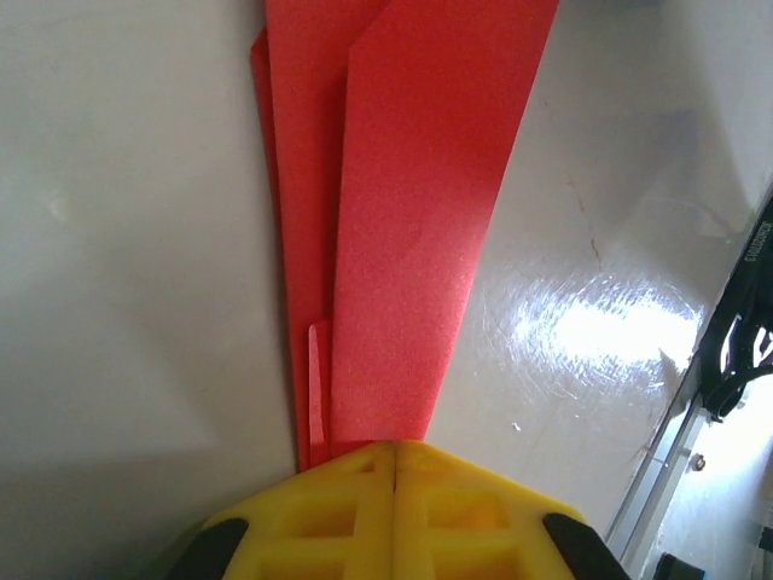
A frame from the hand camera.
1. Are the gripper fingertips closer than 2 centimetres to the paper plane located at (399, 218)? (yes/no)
No
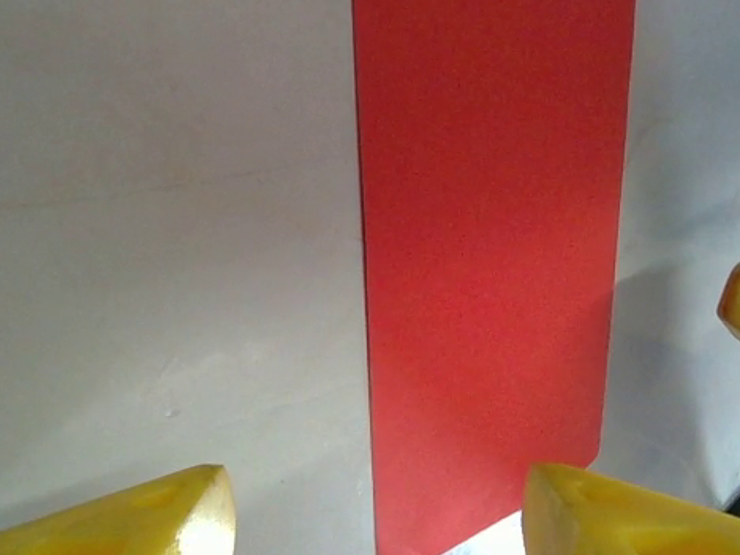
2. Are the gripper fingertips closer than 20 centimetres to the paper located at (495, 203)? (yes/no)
Yes
